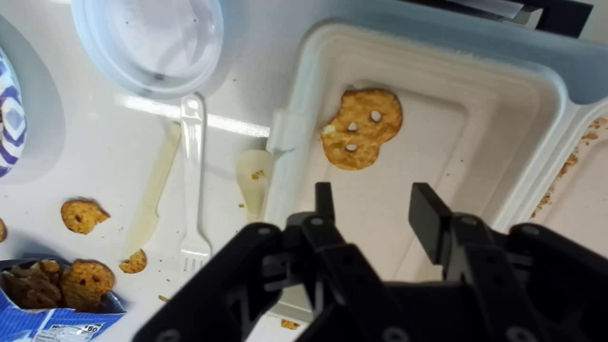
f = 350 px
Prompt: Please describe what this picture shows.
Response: A black gripper is positioned above a pale, shallow container holding a pretzel-shaped snack, with disposable utensils, crumbs and a blue package of similar snacks on the white surface beside it.

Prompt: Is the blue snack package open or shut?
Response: The blue snack package is open.

Prompt: ok so the spot at pixel <38, 215> and the cookie @ <365, 131>, which one is further away from the camera in this shot
Response: spot at pixel <38, 215>

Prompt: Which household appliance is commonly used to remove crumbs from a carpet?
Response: A vacuum cleaner.

Prompt: Estimate depth: the spot at pixel <151, 65>. Measure in meters. Number only.
Response: 0.234

